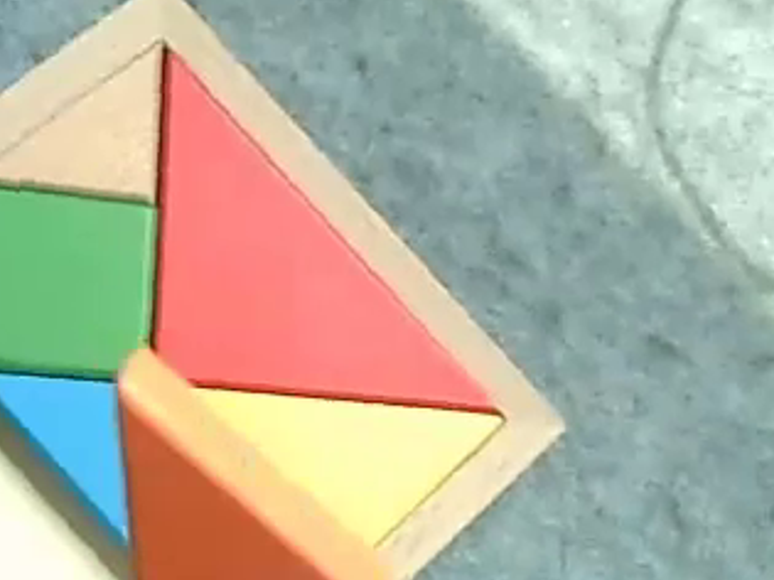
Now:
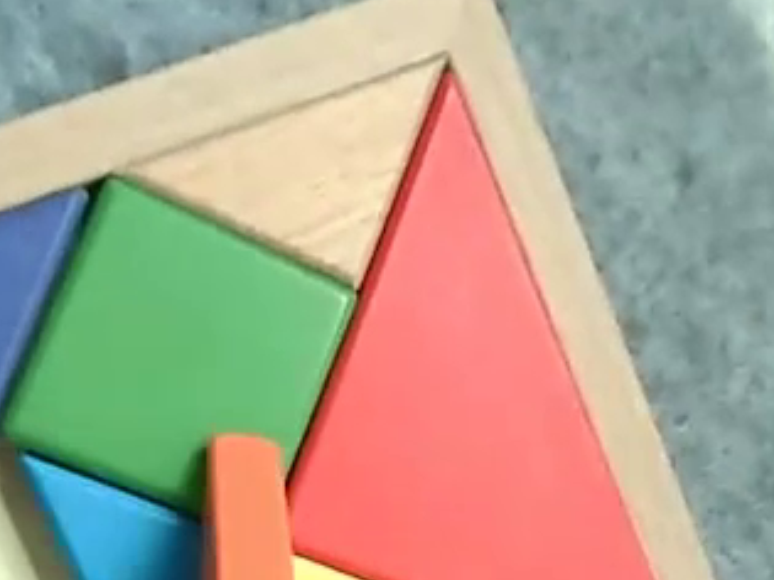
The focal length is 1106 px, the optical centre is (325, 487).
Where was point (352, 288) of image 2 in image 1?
[151, 204]
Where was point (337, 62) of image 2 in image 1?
[94, 69]
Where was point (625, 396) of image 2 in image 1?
[367, 219]
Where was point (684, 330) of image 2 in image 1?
[396, 166]
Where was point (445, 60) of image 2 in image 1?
[162, 44]
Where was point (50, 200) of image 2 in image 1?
out of view
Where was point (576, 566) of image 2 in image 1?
[372, 339]
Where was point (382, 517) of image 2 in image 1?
[223, 345]
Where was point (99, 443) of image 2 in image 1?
[16, 351]
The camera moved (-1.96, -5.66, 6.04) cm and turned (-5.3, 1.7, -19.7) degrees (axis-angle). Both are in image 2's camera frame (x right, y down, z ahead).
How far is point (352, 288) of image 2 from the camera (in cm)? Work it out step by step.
Same point in image 1: (151, 204)
Lens distortion: small
Without the rotation = (151, 204) rotated by (5.3, -1.7, 19.7) degrees = (239, 43)
Shift in y = 43 - 288 = -245 px
Pixels from centre = 43 - 487 = -444 px
Depth = (focal length × move down - pixels from centre × move ahead) / shift = (1106 × (-5.66) - (-444) × 6.04) / (-245) = (-6259.96 - (-2681.76)) / (-245) = -3578.2 / (-245) = 14.6 cm
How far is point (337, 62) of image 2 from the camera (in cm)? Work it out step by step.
Same point in image 1: (94, 69)
Lens distortion: small
Without the rotation = (94, 69) rotated by (5.3, -1.7, 19.7) degrees = (230, -116)
Shift in y = -116 - 62 = -178 px
Pixels from centre = -116 - 487 = -603 px
Depth = (focal length × move down - pixels from centre × move ahead) / shift = (1106 × (-5.66) - (-603) × 6.04) / (-178) = (-6259.96 - (-3642.12)) / (-178) = -2617.84 / (-178) = 14.7 cm
